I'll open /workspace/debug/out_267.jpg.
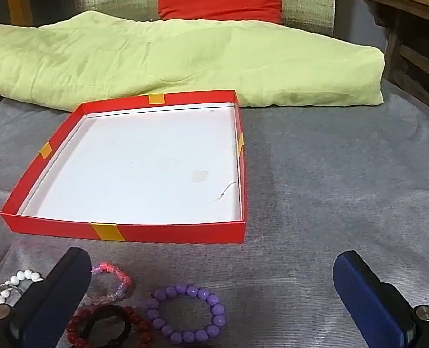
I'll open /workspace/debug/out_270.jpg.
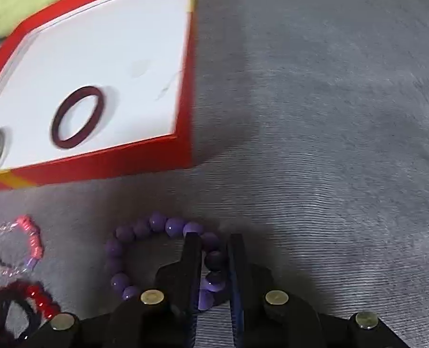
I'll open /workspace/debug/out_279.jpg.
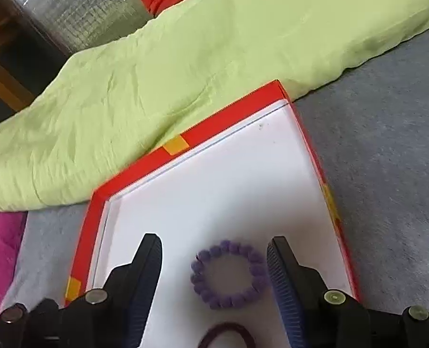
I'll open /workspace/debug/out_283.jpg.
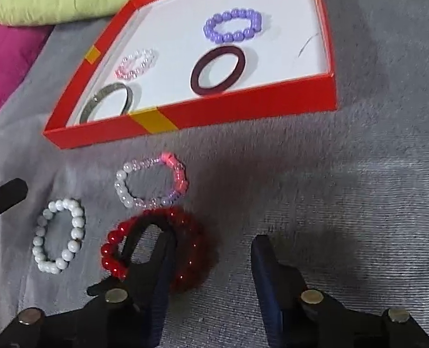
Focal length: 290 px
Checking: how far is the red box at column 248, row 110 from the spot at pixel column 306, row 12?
5.0 inches

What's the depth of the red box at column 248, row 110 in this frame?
7.0 inches

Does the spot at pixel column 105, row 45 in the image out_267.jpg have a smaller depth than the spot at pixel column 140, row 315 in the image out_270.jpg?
no

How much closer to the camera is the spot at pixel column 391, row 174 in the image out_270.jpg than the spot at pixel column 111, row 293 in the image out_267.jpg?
3.4 inches

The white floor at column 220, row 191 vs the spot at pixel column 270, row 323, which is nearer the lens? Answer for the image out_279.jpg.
the spot at pixel column 270, row 323

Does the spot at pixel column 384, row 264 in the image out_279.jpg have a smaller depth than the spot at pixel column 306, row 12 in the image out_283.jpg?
yes

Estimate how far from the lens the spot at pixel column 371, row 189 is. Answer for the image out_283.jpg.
5.2 inches

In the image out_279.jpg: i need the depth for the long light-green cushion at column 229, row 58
11.4 inches

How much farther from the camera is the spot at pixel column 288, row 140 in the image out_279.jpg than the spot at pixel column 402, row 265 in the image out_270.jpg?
5.0 inches

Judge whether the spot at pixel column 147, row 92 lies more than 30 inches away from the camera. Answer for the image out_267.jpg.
no

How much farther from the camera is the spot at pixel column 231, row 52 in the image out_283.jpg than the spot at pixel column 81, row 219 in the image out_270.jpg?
2.7 inches

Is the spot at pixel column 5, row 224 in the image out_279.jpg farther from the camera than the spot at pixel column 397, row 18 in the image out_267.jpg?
no

